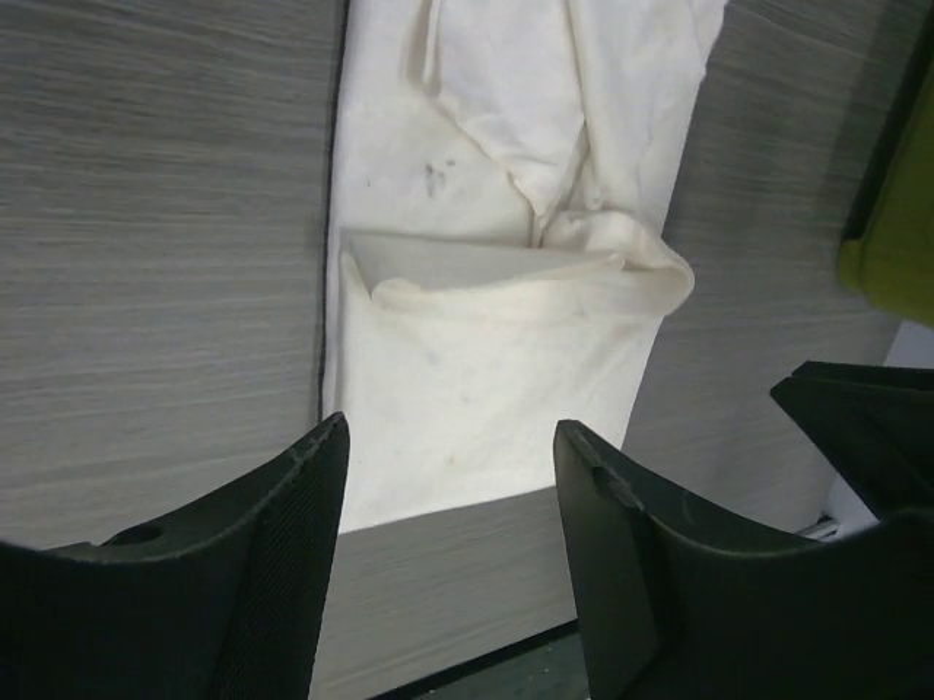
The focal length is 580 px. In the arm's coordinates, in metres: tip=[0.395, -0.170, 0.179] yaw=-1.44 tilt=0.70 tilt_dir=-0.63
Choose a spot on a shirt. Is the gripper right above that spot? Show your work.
Shirt: pixel (482, 395)
Going straight down, the gripper lands at: (291, 279)
Offset right in the image ≈ 0.109 m
Offset up in the image ≈ -0.090 m
Image right, in the arm's axes = (cos(yaw), sin(yaw)) = (cos(-1.44), sin(-1.44)) = (0.130, -0.991)
Image up, in the arm's axes = (-sin(yaw), cos(yaw)) = (0.991, 0.130)
Move = offset right × image right + offset up × image up = 0.109 × (0.130, -0.991) + (-0.090) × (0.991, 0.130) = (-0.075, -0.120) m
New position = tip + move = (0.395, -0.170) + (-0.075, -0.120) = (0.320, -0.290) m
Distance to move = √((-0.075)² + (-0.120)²) = 0.142 m
Lined up (within 0.02 m)? 0.142 ≥ 0.02, so no
